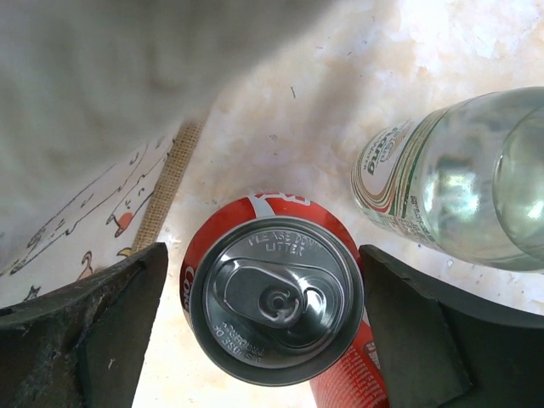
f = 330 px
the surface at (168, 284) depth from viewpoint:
213 mm
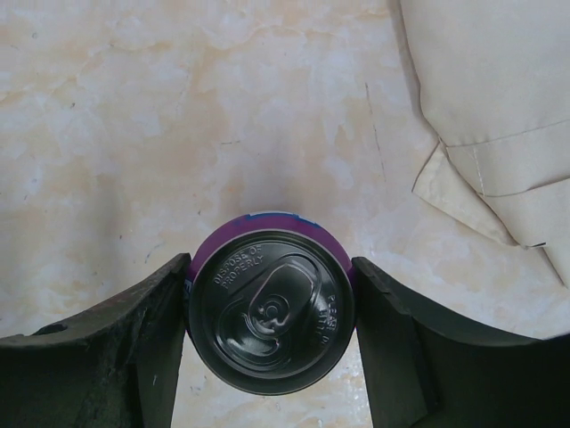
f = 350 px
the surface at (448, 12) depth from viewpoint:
197 mm
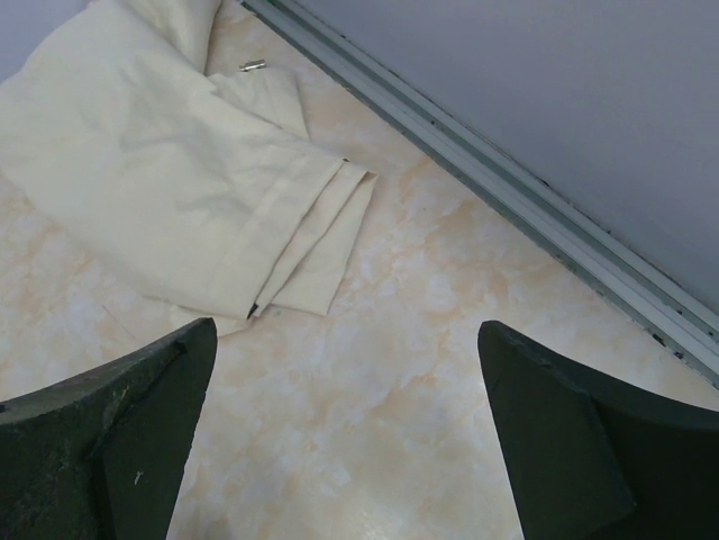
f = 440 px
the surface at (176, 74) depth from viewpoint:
366 mm
